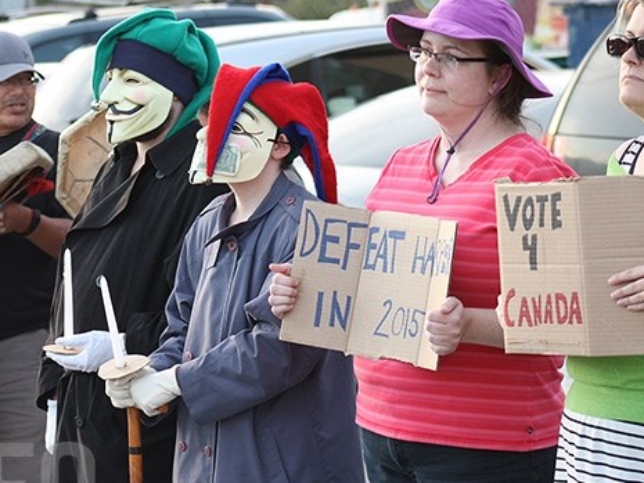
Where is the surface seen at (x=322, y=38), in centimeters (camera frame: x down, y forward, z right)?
(-132, 2165, 0)

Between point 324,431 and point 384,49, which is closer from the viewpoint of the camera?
point 324,431

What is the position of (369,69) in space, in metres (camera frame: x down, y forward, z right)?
(-1.15, 22.35, 0.32)

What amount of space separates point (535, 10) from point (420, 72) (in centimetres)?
4179

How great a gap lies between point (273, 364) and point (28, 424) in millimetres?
3095

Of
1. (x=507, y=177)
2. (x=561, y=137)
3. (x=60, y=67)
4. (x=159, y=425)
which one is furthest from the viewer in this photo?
(x=60, y=67)

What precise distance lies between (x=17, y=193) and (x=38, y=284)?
0.63 metres

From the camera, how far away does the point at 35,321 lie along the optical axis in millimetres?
11046

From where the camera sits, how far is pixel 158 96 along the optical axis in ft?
30.8

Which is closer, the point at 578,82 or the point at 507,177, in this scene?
the point at 507,177

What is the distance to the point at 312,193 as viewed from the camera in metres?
8.84

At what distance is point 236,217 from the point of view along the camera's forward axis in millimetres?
8594

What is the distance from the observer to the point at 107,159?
1037 centimetres

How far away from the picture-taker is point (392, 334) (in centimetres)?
769

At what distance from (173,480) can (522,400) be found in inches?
52.9

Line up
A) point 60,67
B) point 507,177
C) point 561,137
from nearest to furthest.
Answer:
point 507,177, point 561,137, point 60,67

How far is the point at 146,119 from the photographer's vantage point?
9.37 m

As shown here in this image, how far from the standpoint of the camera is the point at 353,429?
27.8ft

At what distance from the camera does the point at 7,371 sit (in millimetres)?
10920

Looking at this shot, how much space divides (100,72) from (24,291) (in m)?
1.52

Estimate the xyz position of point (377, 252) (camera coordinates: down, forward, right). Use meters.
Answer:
(0.03, 7.89, 0.13)

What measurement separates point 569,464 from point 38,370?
11.8 feet

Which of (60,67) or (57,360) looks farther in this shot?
(60,67)
